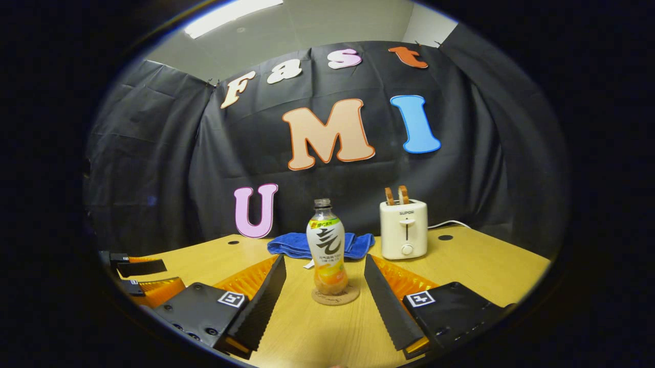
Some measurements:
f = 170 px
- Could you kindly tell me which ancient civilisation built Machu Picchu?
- The Inca
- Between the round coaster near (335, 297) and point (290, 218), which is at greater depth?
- point (290, 218)
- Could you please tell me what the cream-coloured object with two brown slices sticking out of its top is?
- It is a toaster with two slices of bread in it.
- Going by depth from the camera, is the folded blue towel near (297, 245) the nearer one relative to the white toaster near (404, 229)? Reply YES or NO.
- NO
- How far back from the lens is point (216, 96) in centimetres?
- 104.2 centimetres
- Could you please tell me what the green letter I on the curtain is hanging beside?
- The letter I is actually blue; it's beside the M.
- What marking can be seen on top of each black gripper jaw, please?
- A black-and-white square marker
